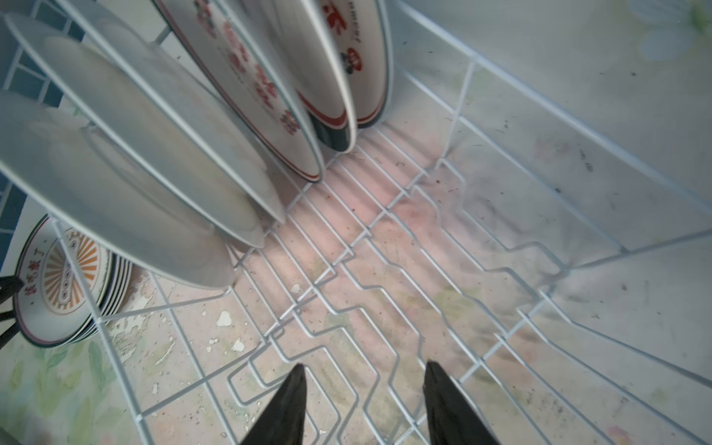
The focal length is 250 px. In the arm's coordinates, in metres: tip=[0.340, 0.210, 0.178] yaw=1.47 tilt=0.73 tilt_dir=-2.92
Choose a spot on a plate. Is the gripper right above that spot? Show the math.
Plate: at (167, 232)
Going straight down, the gripper lands at: (405, 323)
Error right in the image ≈ -0.157 m
Error up in the image ≈ 0.070 m
Image right, in the arm's axes = (cos(yaw), sin(yaw)) = (cos(1.47), sin(1.47)) = (0.101, 0.995)
Image up, in the arm's axes = (-sin(yaw), cos(yaw)) = (-0.995, 0.101)
Move = error right * image right + error up * image up = -0.157 * (0.101, 0.995) + 0.070 * (-0.995, 0.101) = (-0.086, -0.149) m
New position = tip + move = (0.340, 0.210) + (-0.086, -0.149) = (0.254, 0.061) m
Length of the move = sqrt((-0.086)^2 + (-0.149)^2) = 0.172 m
Lined up (within 0.02 m)? 0.172 >= 0.02, so no
